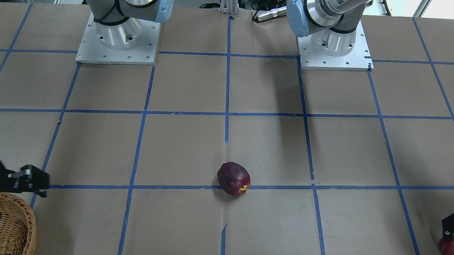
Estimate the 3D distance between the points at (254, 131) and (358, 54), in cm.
47.7
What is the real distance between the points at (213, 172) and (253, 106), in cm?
25.3
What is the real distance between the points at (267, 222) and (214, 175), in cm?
19.0
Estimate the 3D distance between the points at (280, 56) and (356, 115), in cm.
32.8
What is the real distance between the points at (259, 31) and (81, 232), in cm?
85.1
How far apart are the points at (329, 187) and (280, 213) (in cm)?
15.5
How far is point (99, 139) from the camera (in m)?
0.91
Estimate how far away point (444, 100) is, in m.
1.04
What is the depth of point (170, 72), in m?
1.04
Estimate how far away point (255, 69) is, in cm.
106.3
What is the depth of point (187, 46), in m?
1.10
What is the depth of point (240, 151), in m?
0.91
